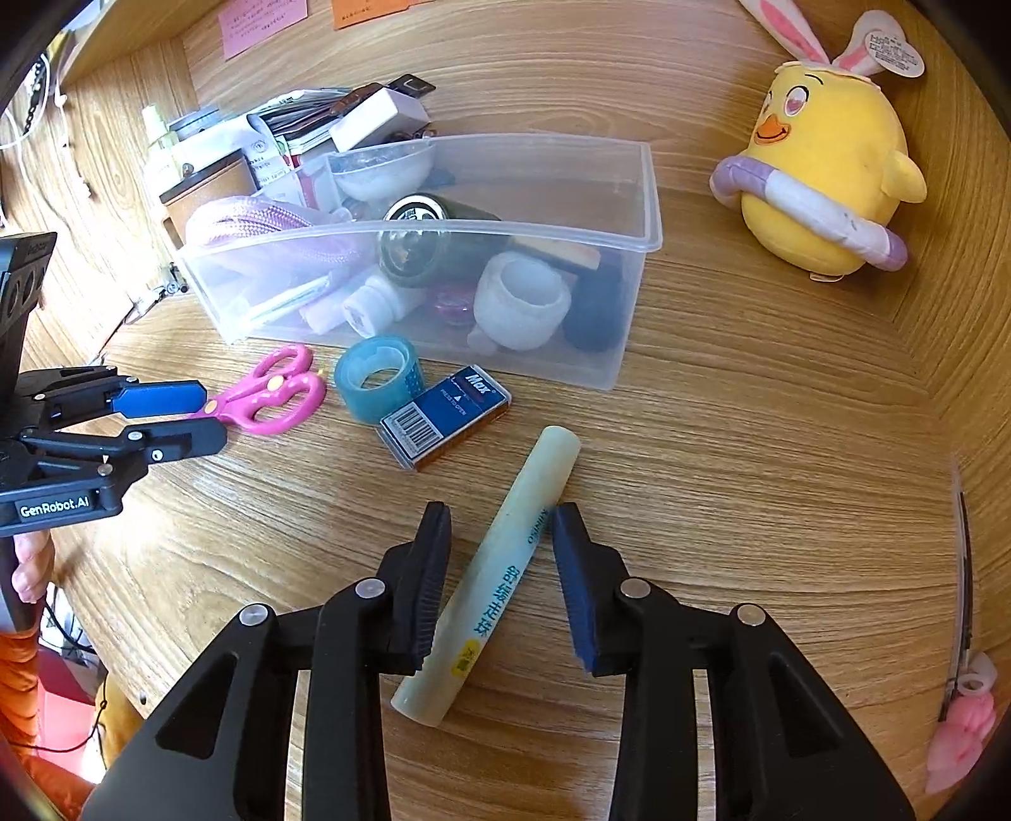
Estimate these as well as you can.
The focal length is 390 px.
### If both were the same real size, which would look smaller in the photo: the blue tape roll at x=373, y=354 or the pale green tube at x=472, y=614?
1: the blue tape roll
2: the pale green tube
1: the blue tape roll

### If a flash went off at the camera, which object would its light reach last, the pale green tube at x=472, y=614 or the blue tape roll at x=373, y=354?
1: the pale green tube
2: the blue tape roll
2: the blue tape roll

